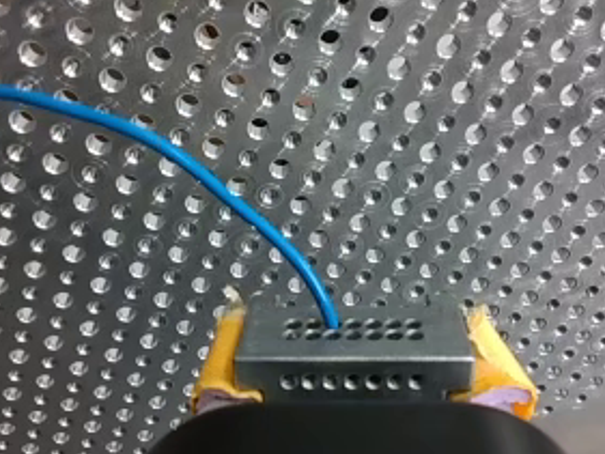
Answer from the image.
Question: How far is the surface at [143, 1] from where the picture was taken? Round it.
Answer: 23 centimeters

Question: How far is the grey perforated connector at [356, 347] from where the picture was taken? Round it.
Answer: 11 centimeters

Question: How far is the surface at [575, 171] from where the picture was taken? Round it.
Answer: 28 centimeters

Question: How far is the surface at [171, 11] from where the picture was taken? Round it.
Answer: 24 centimeters

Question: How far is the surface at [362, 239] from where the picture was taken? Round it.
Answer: 29 centimeters

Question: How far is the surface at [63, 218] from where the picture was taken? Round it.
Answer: 28 centimeters

